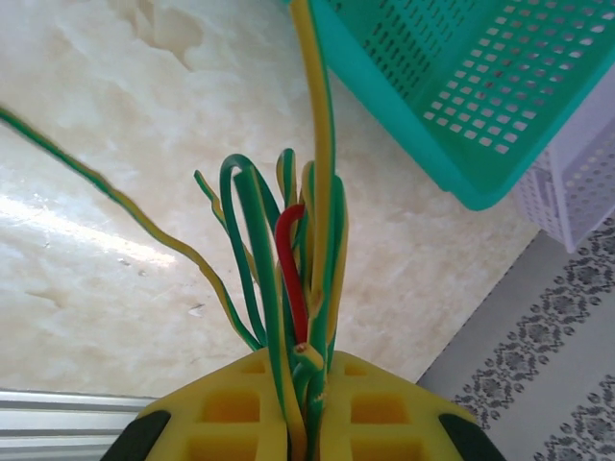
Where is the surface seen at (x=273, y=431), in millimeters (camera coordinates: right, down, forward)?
(-5, 32, 62)

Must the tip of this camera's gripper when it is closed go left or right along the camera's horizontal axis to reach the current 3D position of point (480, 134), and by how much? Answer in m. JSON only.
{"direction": "right", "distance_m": 0.140}

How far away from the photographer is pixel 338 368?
0.264ft

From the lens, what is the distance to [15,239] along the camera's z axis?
9.08 inches

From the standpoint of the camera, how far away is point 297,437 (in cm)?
6.6

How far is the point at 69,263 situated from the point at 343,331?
306mm

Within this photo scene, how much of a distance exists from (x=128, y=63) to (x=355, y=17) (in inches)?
6.15

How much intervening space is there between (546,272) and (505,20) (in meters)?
0.474

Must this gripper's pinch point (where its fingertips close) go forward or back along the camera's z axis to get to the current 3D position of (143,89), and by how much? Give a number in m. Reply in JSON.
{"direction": "forward", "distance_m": 0.131}

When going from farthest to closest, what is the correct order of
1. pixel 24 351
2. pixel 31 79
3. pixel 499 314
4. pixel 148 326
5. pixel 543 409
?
pixel 499 314, pixel 543 409, pixel 148 326, pixel 24 351, pixel 31 79

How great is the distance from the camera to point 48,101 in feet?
0.673

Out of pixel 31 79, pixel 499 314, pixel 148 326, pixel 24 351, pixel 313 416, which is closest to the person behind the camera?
pixel 313 416

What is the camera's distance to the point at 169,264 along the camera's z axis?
29.3cm

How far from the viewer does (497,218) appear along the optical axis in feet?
1.659

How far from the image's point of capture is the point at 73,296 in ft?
0.874

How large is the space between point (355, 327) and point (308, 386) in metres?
0.408

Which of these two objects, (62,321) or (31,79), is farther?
(62,321)

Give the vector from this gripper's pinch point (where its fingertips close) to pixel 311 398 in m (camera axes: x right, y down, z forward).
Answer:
(0.001, -0.004, -0.025)

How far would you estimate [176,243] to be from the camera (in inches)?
11.11

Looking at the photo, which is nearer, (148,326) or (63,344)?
(63,344)

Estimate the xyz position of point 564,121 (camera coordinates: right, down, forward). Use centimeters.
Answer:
(19.2, -8.2, 27.2)

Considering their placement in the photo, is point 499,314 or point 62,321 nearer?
point 62,321

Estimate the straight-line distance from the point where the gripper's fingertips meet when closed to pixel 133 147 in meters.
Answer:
0.201

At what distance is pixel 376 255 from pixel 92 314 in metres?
0.276

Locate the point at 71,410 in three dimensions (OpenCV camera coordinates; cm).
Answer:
(-19.0, 14.6, 30.9)

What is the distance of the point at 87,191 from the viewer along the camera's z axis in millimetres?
238

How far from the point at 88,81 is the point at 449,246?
42.2 centimetres
